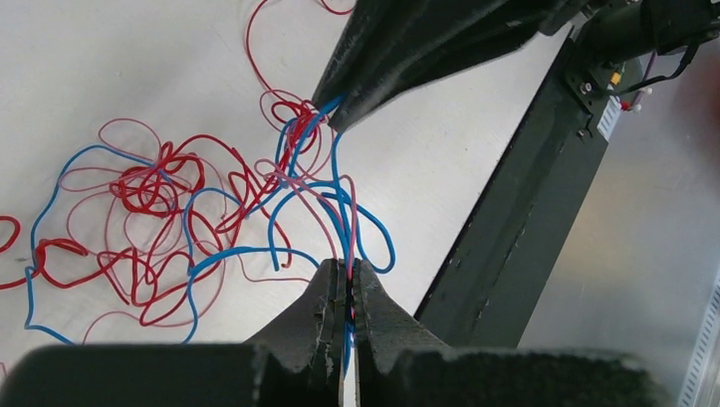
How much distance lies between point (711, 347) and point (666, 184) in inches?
10.61

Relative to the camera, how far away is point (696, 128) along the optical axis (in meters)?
0.663

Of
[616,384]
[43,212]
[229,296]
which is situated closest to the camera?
[616,384]

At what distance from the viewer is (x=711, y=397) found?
642 millimetres

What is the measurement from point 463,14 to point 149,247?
26.0cm

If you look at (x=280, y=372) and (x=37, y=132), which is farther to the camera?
(x=37, y=132)

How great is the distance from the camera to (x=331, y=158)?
1.195 feet

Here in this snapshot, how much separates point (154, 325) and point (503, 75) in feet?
1.343

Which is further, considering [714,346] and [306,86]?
[714,346]

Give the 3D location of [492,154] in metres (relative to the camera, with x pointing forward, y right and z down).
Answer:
(0.454, 0.138, -0.051)

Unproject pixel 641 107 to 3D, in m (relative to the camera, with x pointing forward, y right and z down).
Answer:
(0.596, 0.387, -0.131)

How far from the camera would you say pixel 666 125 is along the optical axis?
62.4 cm

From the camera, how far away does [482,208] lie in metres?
0.443

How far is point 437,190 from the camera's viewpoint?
0.416 metres

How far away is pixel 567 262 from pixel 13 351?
1.689ft

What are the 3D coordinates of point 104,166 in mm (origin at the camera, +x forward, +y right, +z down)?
(285, -170, -24)

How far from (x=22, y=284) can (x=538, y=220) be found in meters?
0.463

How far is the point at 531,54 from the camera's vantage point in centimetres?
49.2

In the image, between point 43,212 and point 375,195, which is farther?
point 375,195

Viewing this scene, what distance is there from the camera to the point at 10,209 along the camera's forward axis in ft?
0.850

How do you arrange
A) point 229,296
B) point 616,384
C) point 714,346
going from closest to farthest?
point 616,384
point 229,296
point 714,346

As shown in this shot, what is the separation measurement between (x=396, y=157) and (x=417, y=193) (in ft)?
0.128

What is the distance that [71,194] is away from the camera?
27.5 centimetres
